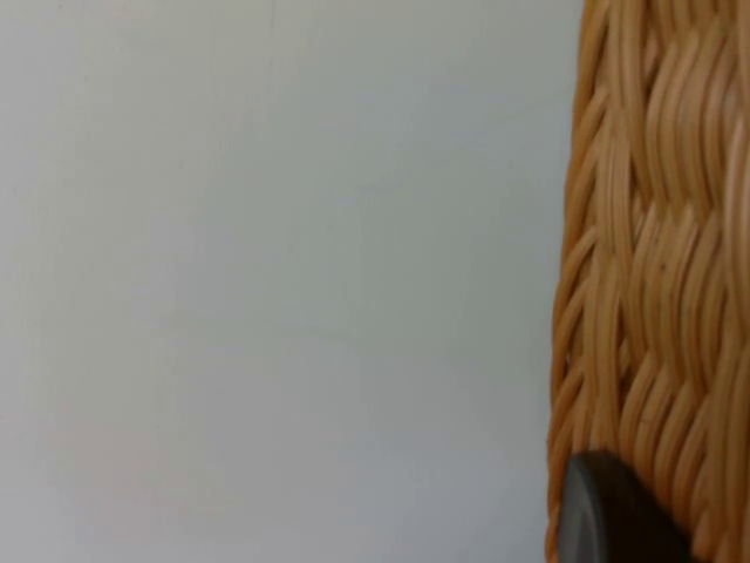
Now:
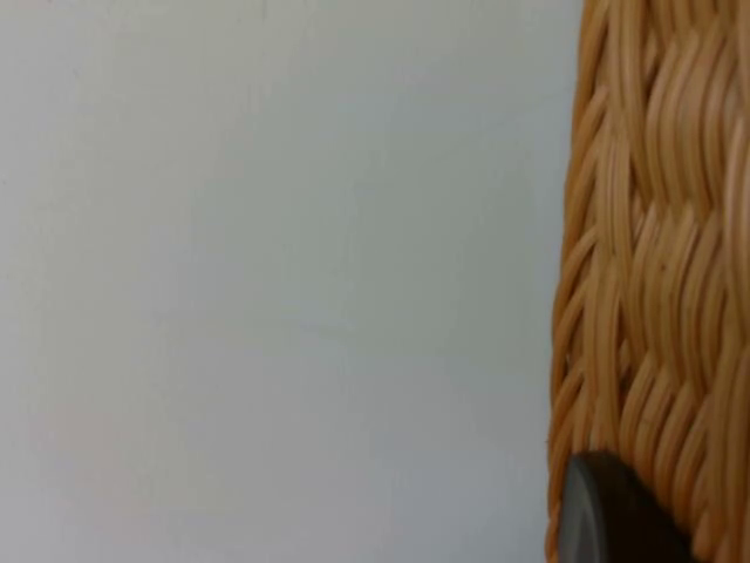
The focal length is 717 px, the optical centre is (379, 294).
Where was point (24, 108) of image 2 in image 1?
[27, 107]
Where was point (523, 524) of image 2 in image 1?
[523, 523]
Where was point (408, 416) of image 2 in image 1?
[408, 415]
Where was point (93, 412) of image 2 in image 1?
[95, 409]
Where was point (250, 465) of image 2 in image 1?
[251, 462]
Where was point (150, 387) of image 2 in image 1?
[152, 385]
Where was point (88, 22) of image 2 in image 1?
[92, 22]
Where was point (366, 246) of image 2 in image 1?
[367, 246]
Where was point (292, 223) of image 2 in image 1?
[294, 222]
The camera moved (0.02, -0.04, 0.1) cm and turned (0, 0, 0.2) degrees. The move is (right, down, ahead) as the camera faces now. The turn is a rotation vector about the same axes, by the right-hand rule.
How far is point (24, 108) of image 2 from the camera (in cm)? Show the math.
Same point in image 1: (27, 107)
Lens distortion: small
Corrected for the turn = (27, 107) rotated by (0, 0, -0.2) degrees = (26, 108)
Shift in x = 26 - 24 = 2 px, too small to triangulate
Depth by eye ≈ 18.6 cm
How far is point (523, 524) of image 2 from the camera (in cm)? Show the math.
Same point in image 1: (523, 523)
Lens distortion: small
Corrected for the turn = (523, 523) rotated by (0, 0, -0.2) degrees = (524, 522)
Shift in y = 522 - 524 = -2 px, too small to triangulate
Depth by eye ≈ 26.2 cm
